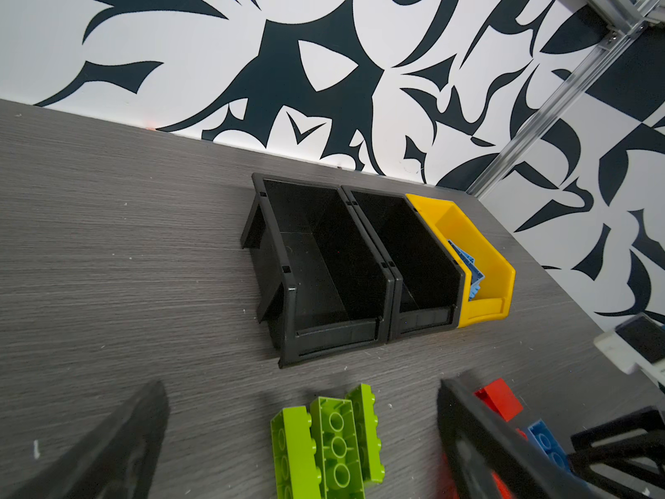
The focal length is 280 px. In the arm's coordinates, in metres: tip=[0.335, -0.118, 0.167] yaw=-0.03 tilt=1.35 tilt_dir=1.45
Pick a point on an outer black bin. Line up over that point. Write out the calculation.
Outer black bin: at (326, 279)
Spot straight below the gripper: (214, 491)
Gap right in the image: about 0.097 m
Gap up in the image: about 0.200 m
Image right, in the arm's axes = (cos(yaw), sin(yaw)) = (cos(-0.03), sin(-0.03)) = (1.000, -0.030)
Image up, in the arm's axes = (-sin(yaw), cos(yaw)) = (0.030, 1.000)
Move = gap right * image right + gap up * image up = 0.097 * (1.000, -0.030) + 0.200 * (0.030, 1.000) = (0.103, 0.197) m
New position = tip + move = (0.335, -0.118) + (0.103, 0.197) = (0.438, 0.079) m
Length of the move = sqrt(0.103^2 + 0.197^2) = 0.222 m
Lined up to begin with (within 0.02 m)? 0.222 >= 0.02, so no
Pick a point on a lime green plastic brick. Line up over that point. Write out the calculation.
Lime green plastic brick: at (298, 475)
Spot straight below the gripper: (214, 491)
Gap right in the image: about 0.049 m
Gap up in the image: about 0.005 m
Image right, in the arm's axes = (cos(yaw), sin(yaw)) = (cos(-0.03), sin(-0.03)) = (1.000, -0.030)
Image up, in the arm's axes = (-sin(yaw), cos(yaw)) = (0.030, 1.000)
Move = gap right * image right + gap up * image up = 0.049 * (1.000, -0.030) + 0.005 * (0.030, 1.000) = (0.049, 0.004) m
New position = tip + move = (0.335, -0.118) + (0.049, 0.004) = (0.384, -0.114) m
Length of the move = sqrt(0.049^2 + 0.004^2) = 0.049 m
Lined up to begin with (within 0.02 m)? 0.049 >= 0.02, so no
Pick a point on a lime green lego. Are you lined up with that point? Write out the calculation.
Lime green lego: at (362, 397)
Spot straight below the gripper: (214, 491)
Gap right in the image: about 0.107 m
Gap up in the image: about 0.059 m
Image right, in the arm's axes = (cos(yaw), sin(yaw)) = (cos(-0.03), sin(-0.03)) = (1.000, -0.030)
Image up, in the arm's axes = (-sin(yaw), cos(yaw)) = (0.030, 1.000)
Move = gap right * image right + gap up * image up = 0.107 * (1.000, -0.030) + 0.059 * (0.030, 1.000) = (0.109, 0.056) m
New position = tip + move = (0.335, -0.118) + (0.109, 0.056) = (0.444, -0.062) m
Length of the move = sqrt(0.109^2 + 0.056^2) = 0.123 m
Lined up (within 0.02 m)? 0.123 >= 0.02, so no
